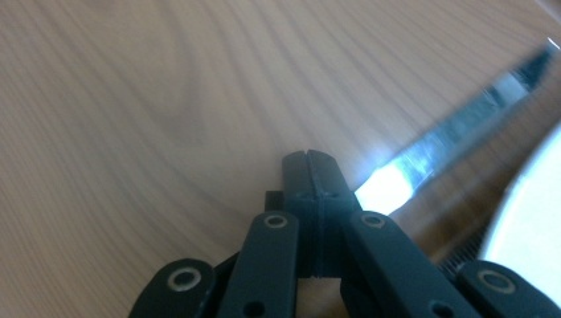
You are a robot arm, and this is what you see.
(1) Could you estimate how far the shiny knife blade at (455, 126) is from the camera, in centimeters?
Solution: The shiny knife blade at (455, 126) sits about 10.6 centimeters away.
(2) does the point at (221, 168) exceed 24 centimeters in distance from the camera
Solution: no
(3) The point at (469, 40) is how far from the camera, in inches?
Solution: The point at (469, 40) sits about 4.3 inches away.
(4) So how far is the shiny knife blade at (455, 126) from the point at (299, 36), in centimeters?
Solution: Somewhere around 6.9 centimeters.
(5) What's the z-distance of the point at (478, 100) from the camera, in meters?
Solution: 0.106 meters, roughly.
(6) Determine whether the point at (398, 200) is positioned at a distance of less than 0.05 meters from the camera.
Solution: no
